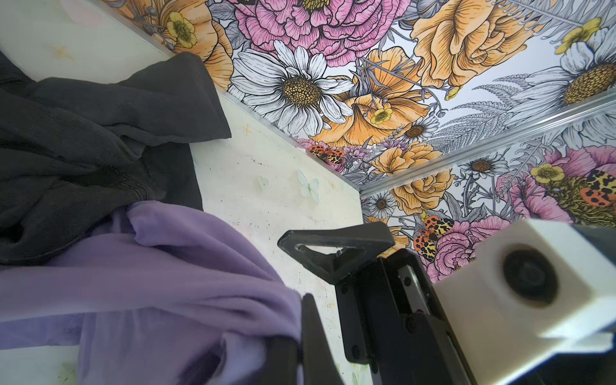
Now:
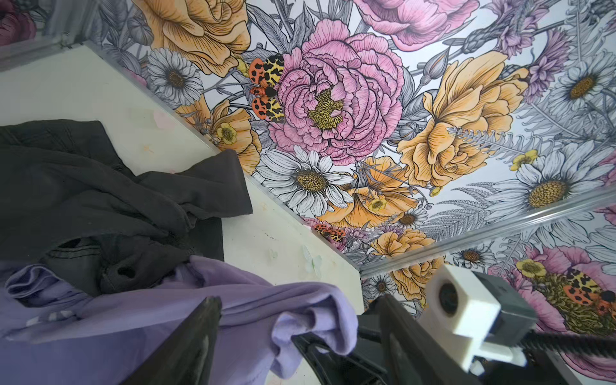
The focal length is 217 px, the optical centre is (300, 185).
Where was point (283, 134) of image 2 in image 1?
[258, 23]
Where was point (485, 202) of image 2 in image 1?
[510, 102]
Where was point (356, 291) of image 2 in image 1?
[356, 211]
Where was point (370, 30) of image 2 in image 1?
out of view
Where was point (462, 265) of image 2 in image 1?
[470, 176]
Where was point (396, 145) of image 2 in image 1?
[410, 28]
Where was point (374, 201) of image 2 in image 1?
[378, 112]
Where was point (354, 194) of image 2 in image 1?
[354, 105]
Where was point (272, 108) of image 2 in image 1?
out of view
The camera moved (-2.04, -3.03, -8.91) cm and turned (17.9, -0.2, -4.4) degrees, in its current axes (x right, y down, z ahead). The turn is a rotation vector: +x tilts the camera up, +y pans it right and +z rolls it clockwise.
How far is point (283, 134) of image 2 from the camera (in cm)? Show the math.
Same point in image 1: (258, 23)
Lens distortion: small, but non-square pixels can throw off triangulation
Estimated depth ≈ 61.1 cm
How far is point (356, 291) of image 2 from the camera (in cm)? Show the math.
Same point in image 1: (356, 211)
Lens distortion: small, but non-square pixels can throw off triangulation
Estimated depth ≈ 88.5 cm
